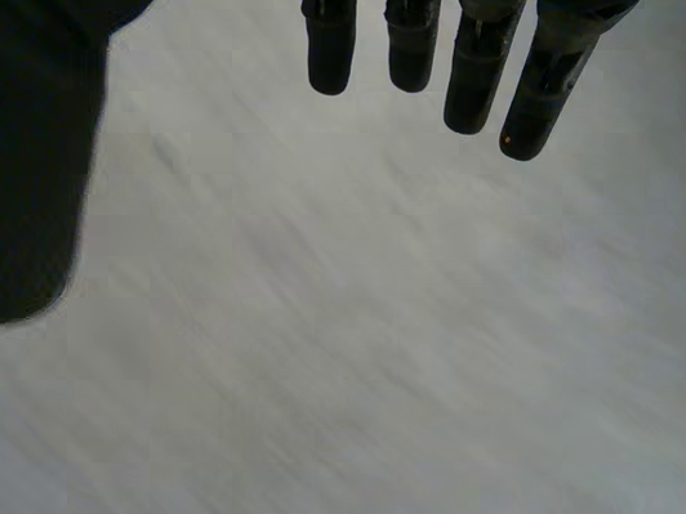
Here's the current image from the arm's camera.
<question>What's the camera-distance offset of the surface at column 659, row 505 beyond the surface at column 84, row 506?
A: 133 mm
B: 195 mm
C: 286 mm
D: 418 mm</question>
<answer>C</answer>
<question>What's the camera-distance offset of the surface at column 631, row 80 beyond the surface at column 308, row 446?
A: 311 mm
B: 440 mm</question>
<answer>A</answer>
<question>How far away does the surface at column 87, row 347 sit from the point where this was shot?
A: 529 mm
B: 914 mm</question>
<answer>A</answer>
